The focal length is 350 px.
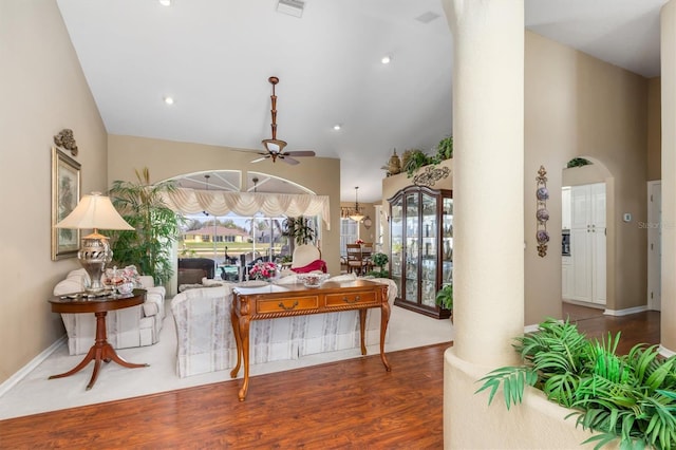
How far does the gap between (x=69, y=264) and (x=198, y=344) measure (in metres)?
2.61

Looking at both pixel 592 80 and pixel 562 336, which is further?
pixel 592 80

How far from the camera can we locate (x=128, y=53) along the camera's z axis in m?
4.97

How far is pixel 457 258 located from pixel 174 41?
4.88 meters

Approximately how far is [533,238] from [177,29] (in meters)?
5.39

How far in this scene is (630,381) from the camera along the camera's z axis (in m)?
1.33

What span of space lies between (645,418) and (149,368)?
3681 millimetres

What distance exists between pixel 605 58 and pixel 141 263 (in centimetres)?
785

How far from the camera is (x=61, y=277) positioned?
4281mm

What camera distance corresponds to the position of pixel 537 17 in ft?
14.1

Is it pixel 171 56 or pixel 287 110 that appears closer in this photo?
pixel 171 56

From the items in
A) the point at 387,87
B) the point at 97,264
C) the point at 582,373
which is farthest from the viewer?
the point at 387,87

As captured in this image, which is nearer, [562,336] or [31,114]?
[562,336]

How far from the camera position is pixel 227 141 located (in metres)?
7.29

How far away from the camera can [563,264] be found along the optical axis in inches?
260

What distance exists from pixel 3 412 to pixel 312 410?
2.24 m

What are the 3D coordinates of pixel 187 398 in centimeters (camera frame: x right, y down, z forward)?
(-118, 136, 277)

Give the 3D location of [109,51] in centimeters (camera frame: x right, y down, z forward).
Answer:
(-316, -240, 491)

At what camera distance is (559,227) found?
4793mm

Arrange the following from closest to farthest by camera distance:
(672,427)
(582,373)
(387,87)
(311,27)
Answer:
1. (672,427)
2. (582,373)
3. (311,27)
4. (387,87)

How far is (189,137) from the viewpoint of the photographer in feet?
23.1

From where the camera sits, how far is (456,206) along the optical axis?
185 cm

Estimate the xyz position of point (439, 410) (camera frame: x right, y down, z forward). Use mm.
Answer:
(743, 1351, 2586)
